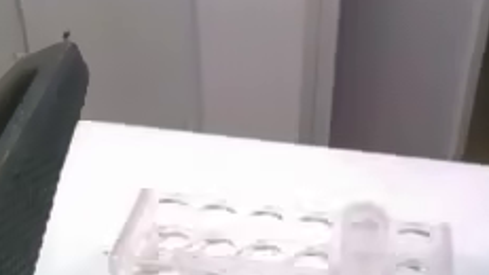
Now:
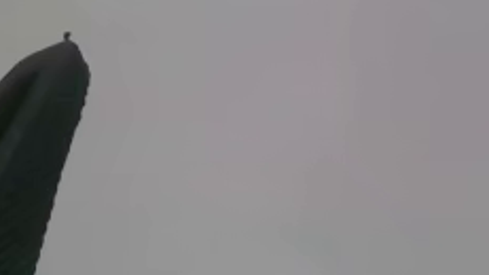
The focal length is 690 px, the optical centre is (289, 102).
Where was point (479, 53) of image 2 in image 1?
out of view
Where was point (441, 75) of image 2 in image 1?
out of view
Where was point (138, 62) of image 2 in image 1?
out of view
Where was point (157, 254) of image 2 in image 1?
out of view
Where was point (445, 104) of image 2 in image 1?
out of view
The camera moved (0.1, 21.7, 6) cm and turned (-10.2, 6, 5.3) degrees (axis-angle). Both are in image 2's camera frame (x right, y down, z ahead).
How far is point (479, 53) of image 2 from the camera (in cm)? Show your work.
In image 1: out of view, so can't triangulate
Depth by eye: about 35.2 cm
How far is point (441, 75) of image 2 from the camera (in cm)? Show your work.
In image 1: out of view, so can't triangulate
Depth by eye: about 34.1 cm
